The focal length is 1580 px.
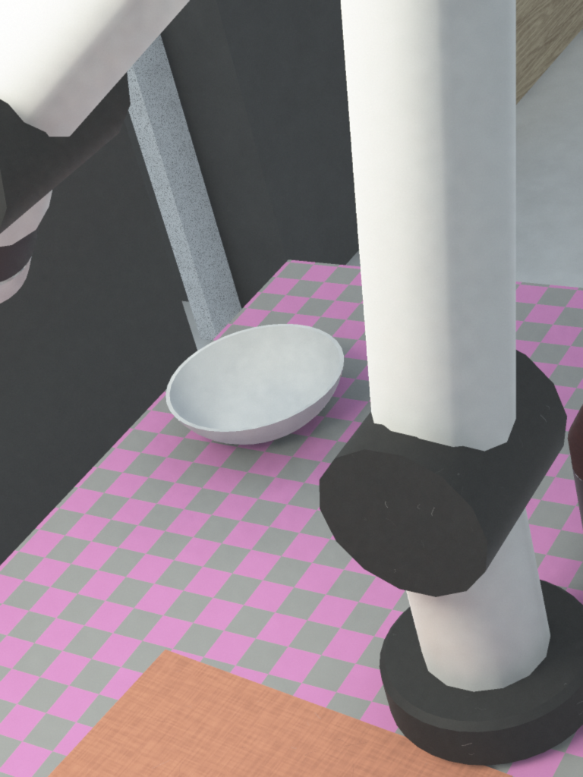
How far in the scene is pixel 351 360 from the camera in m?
1.245

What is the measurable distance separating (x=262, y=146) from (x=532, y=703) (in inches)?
62.87

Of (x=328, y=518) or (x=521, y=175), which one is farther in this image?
(x=521, y=175)

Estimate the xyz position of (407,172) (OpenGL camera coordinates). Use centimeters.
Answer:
(5.0, 9.3, -68.1)

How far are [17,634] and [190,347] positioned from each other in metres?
0.533

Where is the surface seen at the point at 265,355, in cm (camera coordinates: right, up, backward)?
(-2.1, 2.6, -124.5)

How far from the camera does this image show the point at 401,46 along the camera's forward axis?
0.643 m

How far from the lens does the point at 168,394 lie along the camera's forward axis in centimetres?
119.6

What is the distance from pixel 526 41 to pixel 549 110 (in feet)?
0.487

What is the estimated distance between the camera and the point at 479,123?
26.31 inches

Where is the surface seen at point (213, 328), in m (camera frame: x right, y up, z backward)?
(-0.123, 0.094, -2.487)

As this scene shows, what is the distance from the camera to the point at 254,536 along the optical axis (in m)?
1.093

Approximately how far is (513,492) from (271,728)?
24.2cm

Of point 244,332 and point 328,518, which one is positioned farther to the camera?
point 244,332

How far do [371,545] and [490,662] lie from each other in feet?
0.347

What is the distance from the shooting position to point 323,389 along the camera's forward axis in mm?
1200

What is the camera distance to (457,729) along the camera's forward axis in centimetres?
86.2

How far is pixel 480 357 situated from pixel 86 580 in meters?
0.445

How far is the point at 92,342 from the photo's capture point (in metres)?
1.422

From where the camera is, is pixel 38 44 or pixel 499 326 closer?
pixel 38 44

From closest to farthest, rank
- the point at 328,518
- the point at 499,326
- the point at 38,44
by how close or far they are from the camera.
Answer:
the point at 38,44 → the point at 499,326 → the point at 328,518

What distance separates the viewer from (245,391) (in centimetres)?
123.6

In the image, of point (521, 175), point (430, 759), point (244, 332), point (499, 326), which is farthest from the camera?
point (521, 175)
